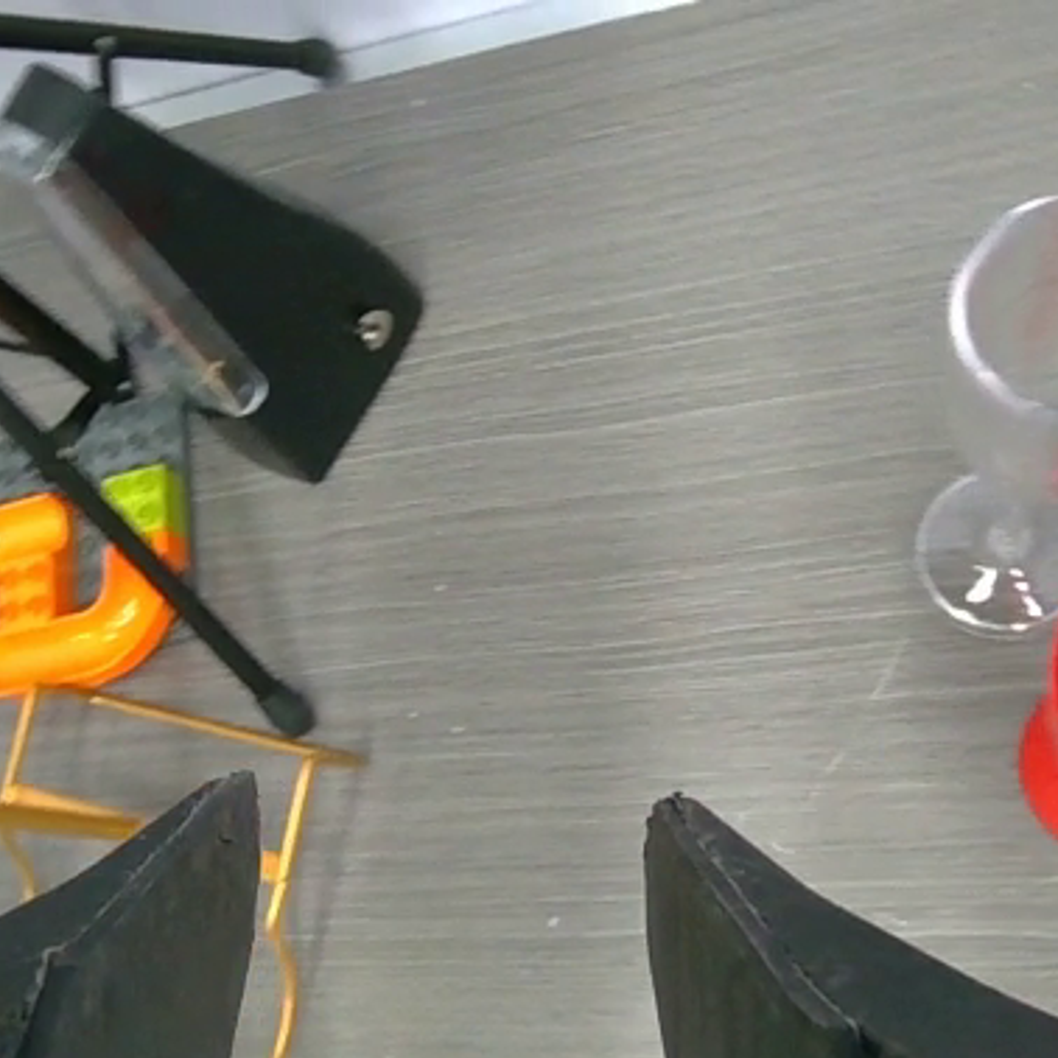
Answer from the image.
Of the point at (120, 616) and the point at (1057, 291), the point at (120, 616) is lower.
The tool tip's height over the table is 348 mm.
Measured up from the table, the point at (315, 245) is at 84 mm.
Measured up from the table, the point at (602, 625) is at 0 mm.
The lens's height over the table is 489 mm.
